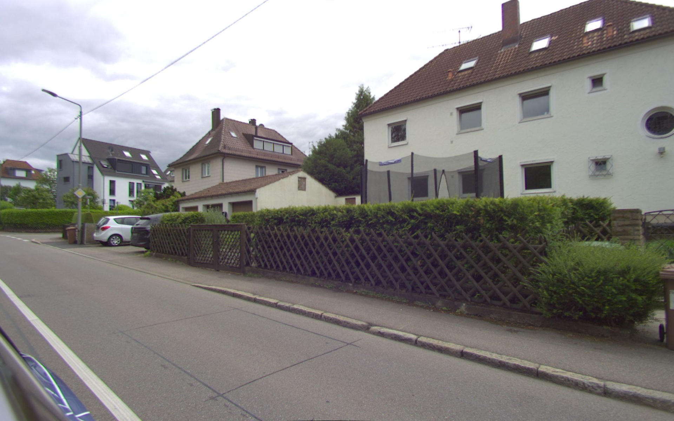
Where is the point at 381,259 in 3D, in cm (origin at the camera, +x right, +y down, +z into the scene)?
(95, 93, 668)

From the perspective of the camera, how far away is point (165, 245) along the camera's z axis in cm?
1257

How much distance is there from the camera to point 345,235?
277 inches

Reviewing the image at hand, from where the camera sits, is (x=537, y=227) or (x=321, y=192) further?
(x=321, y=192)

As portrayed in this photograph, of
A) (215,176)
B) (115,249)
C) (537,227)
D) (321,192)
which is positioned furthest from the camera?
(215,176)

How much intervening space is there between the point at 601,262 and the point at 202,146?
33.0m

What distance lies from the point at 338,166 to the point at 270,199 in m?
6.84

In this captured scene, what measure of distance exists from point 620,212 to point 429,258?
367 cm

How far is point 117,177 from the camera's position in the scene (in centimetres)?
5449

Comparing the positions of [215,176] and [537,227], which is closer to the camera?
[537,227]

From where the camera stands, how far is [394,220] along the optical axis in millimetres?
6644

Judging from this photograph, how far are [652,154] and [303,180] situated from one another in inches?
586

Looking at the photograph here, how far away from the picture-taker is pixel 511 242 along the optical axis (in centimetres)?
551

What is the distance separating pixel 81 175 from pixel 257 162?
36327 mm

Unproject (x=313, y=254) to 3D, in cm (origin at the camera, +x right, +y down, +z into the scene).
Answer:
(-40, 96, 761)

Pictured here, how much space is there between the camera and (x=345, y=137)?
86.8 ft

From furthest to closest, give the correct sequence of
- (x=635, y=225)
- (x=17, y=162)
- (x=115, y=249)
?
(x=17, y=162)
(x=115, y=249)
(x=635, y=225)

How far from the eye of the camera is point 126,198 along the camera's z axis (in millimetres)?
55591

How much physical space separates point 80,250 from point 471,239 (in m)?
17.2

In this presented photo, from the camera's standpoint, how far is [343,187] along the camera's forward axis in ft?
73.7

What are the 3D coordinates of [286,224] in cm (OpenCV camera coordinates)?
(-111, 37, 869)

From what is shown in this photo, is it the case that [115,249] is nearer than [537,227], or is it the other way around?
[537,227]

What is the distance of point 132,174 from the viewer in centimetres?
5691
